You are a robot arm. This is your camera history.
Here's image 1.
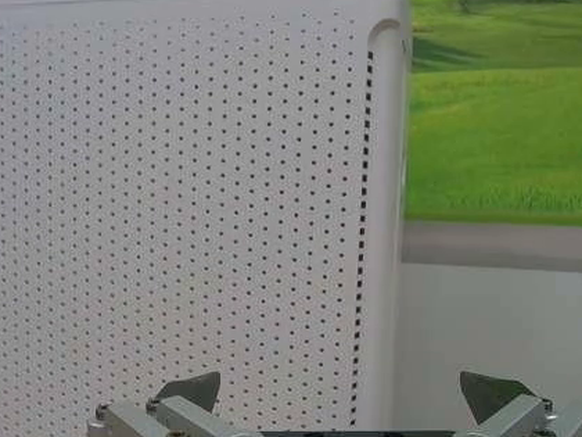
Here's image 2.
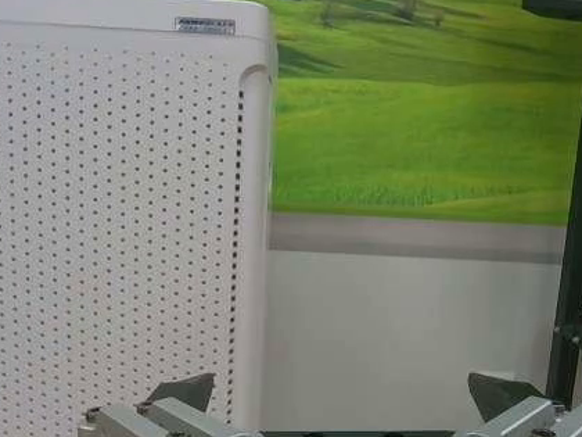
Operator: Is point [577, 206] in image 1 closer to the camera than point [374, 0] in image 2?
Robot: Yep.
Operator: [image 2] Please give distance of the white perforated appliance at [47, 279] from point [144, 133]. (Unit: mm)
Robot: 220mm.
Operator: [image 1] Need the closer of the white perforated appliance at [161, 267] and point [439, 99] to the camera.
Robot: The white perforated appliance at [161, 267].
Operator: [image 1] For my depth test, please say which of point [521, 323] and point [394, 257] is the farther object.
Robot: Point [521, 323].
